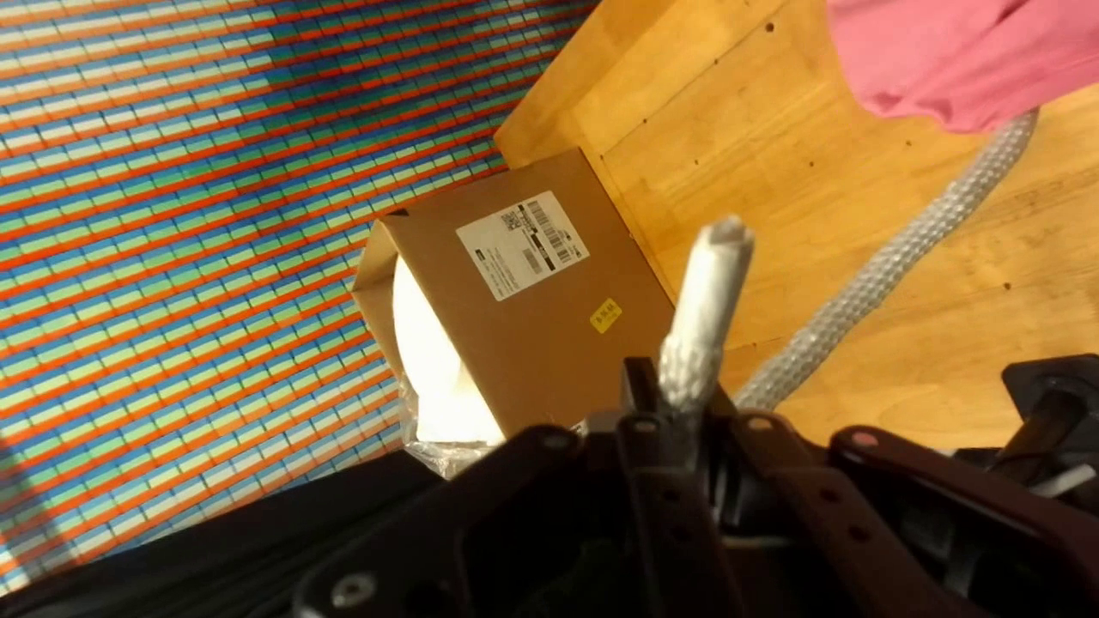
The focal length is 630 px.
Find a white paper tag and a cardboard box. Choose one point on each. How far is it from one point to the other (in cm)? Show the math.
White paper tag: at (525, 243), depth ~ 78.7 cm
Cardboard box: at (547, 324), depth ~ 76.4 cm
Difference in the image plane ~ 10.5 cm
Depth difference = 78.7 - 76.4 = 2.3 cm
Straight-line distance = sqrt(difference in the image plane**2 + depth difference**2) = sqrt(10.5**2 + 2.3**2) = 10.7 cm
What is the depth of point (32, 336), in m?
0.942
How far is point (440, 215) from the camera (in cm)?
75.0
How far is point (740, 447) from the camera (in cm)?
12.5
